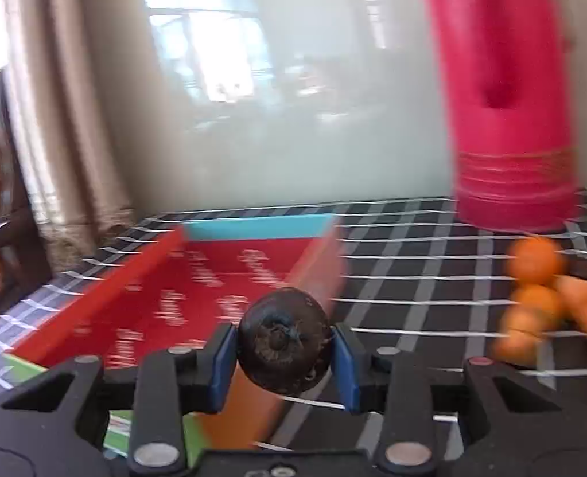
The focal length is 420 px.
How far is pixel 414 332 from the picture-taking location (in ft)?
0.903

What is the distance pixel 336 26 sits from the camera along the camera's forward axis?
509 mm

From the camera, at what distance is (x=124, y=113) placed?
70.8 centimetres

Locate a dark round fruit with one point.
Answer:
(284, 339)

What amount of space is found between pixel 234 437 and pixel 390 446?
151mm

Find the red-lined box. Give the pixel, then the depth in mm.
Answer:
(202, 295), 383 mm

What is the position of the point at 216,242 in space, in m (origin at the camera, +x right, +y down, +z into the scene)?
(-0.075, 0.004, 0.409)

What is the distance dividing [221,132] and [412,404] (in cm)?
61.5

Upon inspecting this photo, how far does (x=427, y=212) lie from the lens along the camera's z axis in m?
0.470

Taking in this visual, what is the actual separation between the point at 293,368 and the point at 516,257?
227 millimetres

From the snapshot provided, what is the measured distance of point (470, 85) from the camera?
13.61 inches

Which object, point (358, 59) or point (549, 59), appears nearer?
point (549, 59)

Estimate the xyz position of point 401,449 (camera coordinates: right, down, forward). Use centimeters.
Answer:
(1.7, 3.2, 5.8)

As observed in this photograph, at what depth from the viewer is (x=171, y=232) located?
39.7 centimetres

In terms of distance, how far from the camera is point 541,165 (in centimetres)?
34.4

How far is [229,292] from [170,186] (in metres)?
0.403

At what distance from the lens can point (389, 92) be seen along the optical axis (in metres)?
0.515

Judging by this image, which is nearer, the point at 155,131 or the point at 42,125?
the point at 42,125

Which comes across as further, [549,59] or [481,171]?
[481,171]
